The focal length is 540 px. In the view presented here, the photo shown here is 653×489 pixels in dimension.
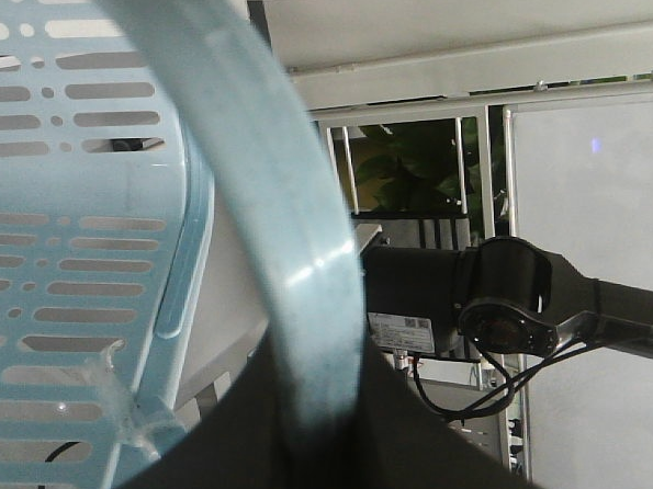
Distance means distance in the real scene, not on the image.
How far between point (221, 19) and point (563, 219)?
1.151m

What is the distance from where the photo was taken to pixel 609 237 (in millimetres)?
1099

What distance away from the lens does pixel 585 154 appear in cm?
103.2

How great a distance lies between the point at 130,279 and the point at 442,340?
243 mm

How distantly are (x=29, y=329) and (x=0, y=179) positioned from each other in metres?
0.098

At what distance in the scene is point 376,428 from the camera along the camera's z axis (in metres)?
0.074

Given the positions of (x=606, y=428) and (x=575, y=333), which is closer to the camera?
(x=575, y=333)

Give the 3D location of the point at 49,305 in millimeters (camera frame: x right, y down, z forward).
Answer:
(-136, 30, 268)

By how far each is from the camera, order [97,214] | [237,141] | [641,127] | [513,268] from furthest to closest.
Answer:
[641,127]
[513,268]
[97,214]
[237,141]

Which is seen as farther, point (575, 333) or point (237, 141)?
point (575, 333)

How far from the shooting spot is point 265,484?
2.49 inches

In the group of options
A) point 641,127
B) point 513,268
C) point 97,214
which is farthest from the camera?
point 641,127

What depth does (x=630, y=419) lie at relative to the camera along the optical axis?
118.2cm

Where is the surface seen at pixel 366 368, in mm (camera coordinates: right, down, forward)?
(6, 20, 90)

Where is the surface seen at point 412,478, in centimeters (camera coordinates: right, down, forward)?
(1.0, 2.6, 6.3)

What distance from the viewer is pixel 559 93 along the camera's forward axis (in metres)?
0.995

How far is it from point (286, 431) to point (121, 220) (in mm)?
251

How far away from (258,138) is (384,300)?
0.371 m

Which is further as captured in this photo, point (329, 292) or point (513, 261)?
point (513, 261)

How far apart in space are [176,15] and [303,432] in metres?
0.061

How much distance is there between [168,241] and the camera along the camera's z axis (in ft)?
0.974

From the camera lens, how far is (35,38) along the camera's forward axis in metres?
0.257

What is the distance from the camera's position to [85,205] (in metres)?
0.303
